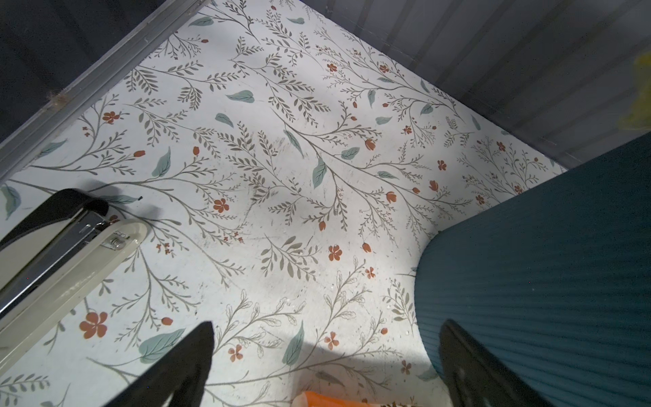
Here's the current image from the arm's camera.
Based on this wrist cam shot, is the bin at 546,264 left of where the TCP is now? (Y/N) N
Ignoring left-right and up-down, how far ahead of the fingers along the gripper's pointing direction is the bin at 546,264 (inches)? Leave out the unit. 2.0
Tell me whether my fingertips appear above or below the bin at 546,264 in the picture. below
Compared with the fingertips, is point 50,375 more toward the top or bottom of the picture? bottom
